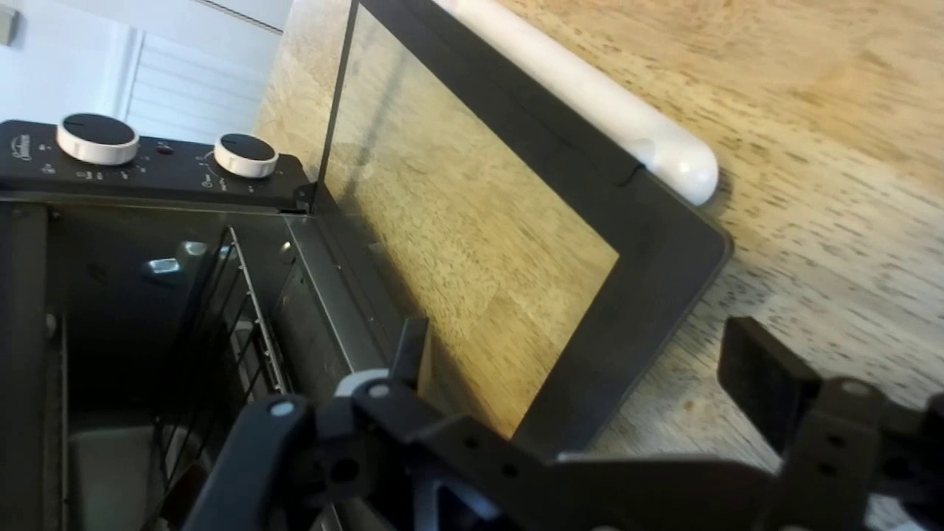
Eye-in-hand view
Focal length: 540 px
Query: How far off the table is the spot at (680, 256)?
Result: Its height is 2.3 inches.
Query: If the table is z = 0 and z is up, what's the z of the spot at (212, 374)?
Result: Its height is 2.5 inches.
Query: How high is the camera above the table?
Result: It's 8.0 inches up.
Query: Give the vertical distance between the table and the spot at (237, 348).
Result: Its height is 2.1 inches.
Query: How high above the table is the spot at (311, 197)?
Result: It's 1.1 inches up.
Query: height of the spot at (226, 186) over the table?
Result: It's 3.2 inches up.
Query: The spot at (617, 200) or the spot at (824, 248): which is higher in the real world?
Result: It's the spot at (617, 200).
